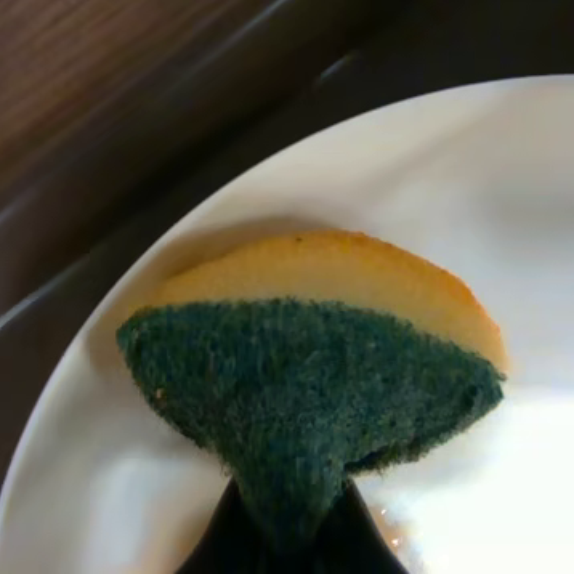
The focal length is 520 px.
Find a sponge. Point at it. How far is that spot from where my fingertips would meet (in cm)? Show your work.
Where the fingertips would meet: at (292, 470), depth: about 9.5 cm
Sponge: at (311, 382), depth: about 7.1 cm
Forward = object depth - fingertip depth = 7.1 - 9.5 = -2.4 cm
Right of the fingertips: about 0.3 cm
Down from the fingertips: about -2.1 cm
Distance = sqrt(forward^2 + right^2 + down^2) = sqrt((-2.4)^2 + 0.3^2 + (-2.1)^2) = 3.2 cm
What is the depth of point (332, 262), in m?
0.081
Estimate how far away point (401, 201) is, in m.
0.088
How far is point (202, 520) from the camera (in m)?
0.099
